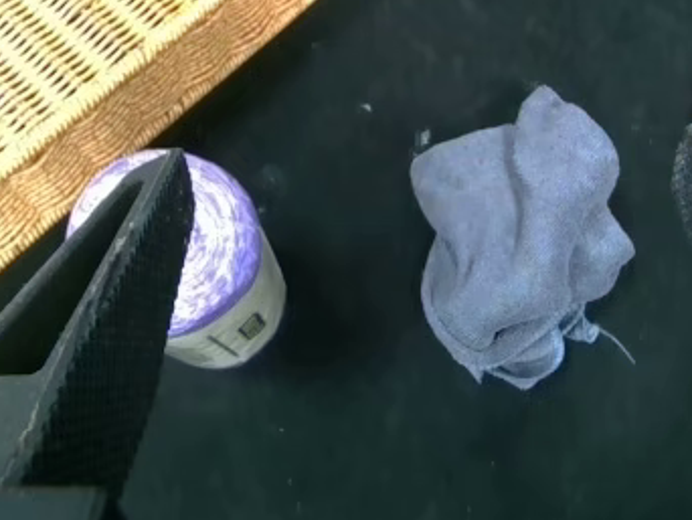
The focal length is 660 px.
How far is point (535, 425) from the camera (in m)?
0.300
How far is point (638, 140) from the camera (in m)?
0.359
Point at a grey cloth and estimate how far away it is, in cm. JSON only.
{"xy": [525, 260], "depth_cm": 26.8}
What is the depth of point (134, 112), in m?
0.306
